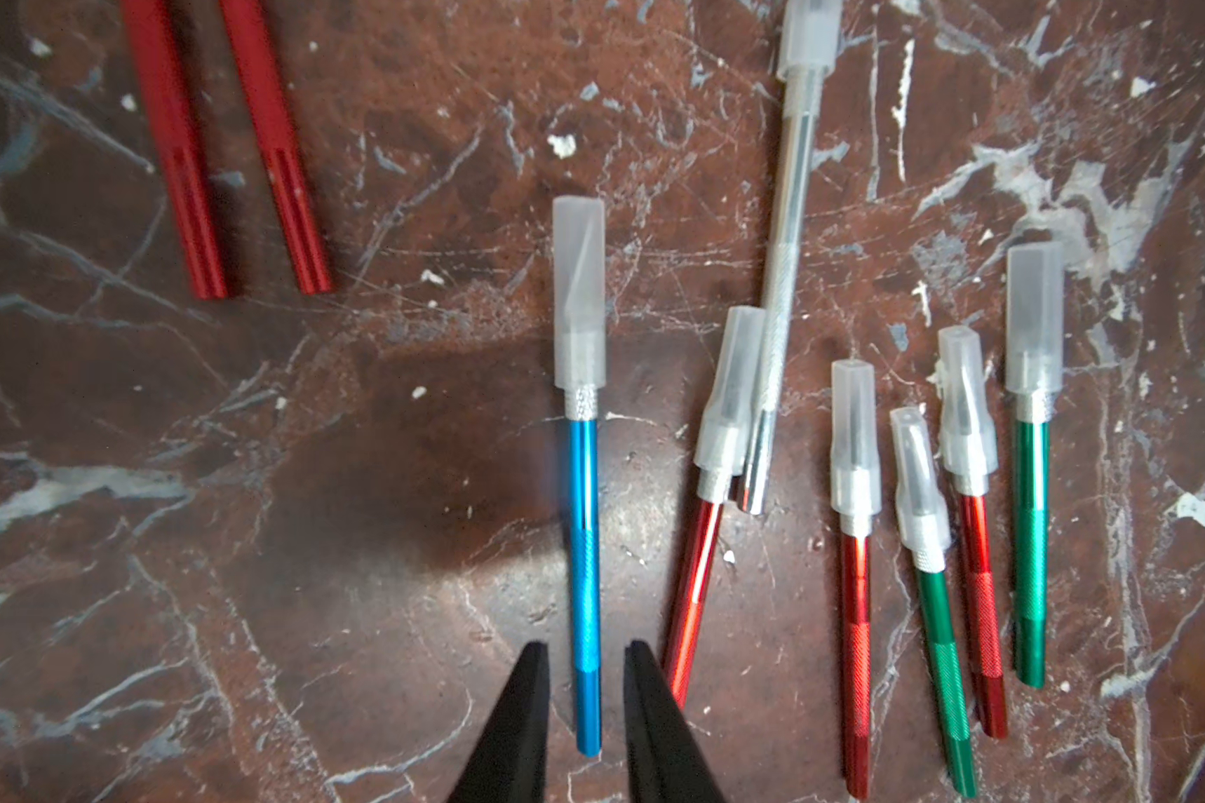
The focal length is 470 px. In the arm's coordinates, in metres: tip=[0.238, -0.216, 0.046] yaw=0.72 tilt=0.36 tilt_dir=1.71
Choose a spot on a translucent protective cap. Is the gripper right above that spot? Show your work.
Translucent protective cap: pixel (579, 292)
Going straight down, the gripper lands at: (558, 571)
Error right in the image ≈ 0.003 m
Error up in the image ≈ 0.070 m
Image right, in the arm's axes = (cos(yaw), sin(yaw)) = (cos(0.72), sin(0.72)) = (0.752, 0.659)
Image up, in the arm's axes = (-sin(yaw), cos(yaw)) = (-0.659, 0.752)
Move = error right * image right + error up * image up = 0.003 * (0.752, 0.659) + 0.070 * (-0.659, 0.752) = (-0.044, 0.055) m
New position = tip + move = (0.238, -0.216) + (-0.044, 0.055) = (0.194, -0.161) m
Length of the move = sqrt((-0.044)^2 + 0.055^2) = 0.070 m
Lined up (within 0.02 m)? 0.070 >= 0.02, so no
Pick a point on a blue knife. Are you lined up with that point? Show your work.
Blue knife: pixel (583, 561)
Going straight down, the gripper lands at: (558, 571)
Error right in the image ≈ 0.005 m
Error up in the image ≈ 0.006 m
Image right, in the arm's axes = (cos(yaw), sin(yaw)) = (cos(0.72), sin(0.72)) = (0.752, 0.659)
Image up, in the arm's axes = (-sin(yaw), cos(yaw)) = (-0.659, 0.752)
Move = error right * image right + error up * image up = 0.005 * (0.752, 0.659) + 0.006 * (-0.659, 0.752) = (0.000, 0.008) m
New position = tip + move = (0.238, -0.216) + (0.000, 0.008) = (0.238, -0.208) m
Length of the move = sqrt(0.000^2 + 0.008^2) = 0.008 m
Lined up (within 0.02 m)? 0.008 < 0.02, so yes
